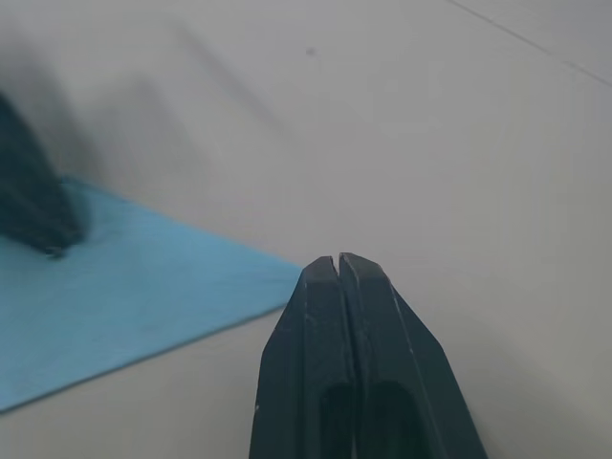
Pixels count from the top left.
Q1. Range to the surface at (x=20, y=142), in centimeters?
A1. That's 9.9 centimeters.

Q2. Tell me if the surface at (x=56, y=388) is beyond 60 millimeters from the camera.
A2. Yes.

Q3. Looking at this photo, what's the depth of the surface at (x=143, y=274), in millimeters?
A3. It's roughly 108 millimeters from the lens.

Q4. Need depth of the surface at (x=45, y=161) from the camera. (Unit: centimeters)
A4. The depth is 10.4 centimeters.

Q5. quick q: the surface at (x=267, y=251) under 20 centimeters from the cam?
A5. Yes.

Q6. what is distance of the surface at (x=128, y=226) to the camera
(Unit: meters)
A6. I'd say 0.118 meters.

